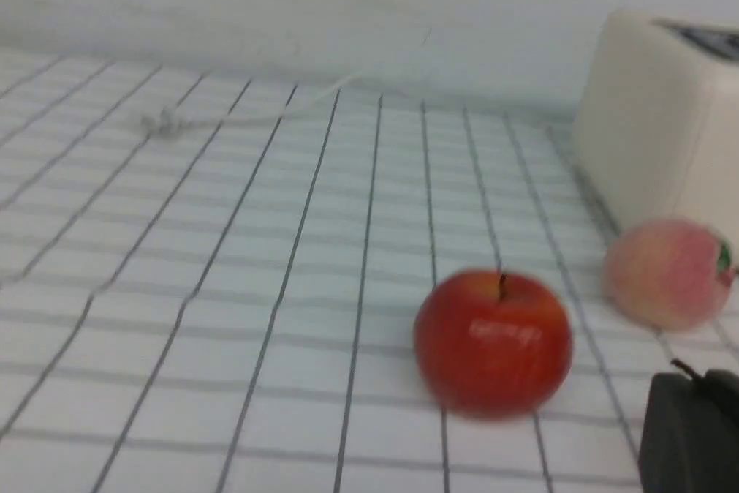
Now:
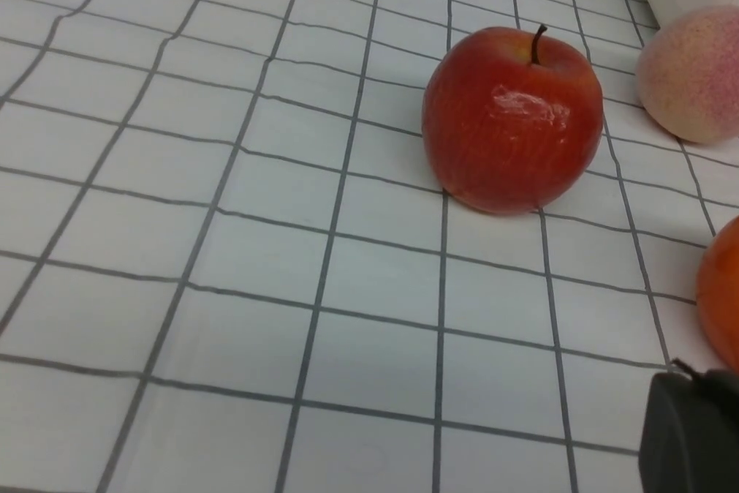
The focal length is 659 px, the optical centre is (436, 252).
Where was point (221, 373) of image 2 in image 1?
out of view
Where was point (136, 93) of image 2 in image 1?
[161, 352]
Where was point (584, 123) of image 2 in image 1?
[556, 340]
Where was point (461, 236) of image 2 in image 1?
[462, 447]
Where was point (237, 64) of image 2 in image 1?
[249, 313]
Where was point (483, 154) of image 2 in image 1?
[470, 373]
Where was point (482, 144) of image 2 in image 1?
[467, 364]
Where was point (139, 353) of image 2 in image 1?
out of view
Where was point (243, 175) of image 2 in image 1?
[257, 416]
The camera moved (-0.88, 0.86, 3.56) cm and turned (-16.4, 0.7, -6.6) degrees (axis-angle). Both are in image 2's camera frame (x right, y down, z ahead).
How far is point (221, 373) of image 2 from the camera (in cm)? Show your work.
Same point in image 1: out of view, so can't triangulate
Depth by eye ≈ 21.0 cm
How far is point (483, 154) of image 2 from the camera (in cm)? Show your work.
Same point in image 1: (470, 373)
Lens distortion: small
Without the rotation = (470, 373) rotated by (16.4, -0.7, 6.6) degrees = (458, 186)
Parallax in y = 186 - 154 = 32 px
Pixels from centre = 186 - 252 = -66 px
Depth = (focal length · move down - pixels from centre · move ahead) / parallax = (659 · 0.86 - (-66) · 3.56) / 32 = (566.74 - (-234.96)) / 32 = 801.7 / 32 = 25.1 cm
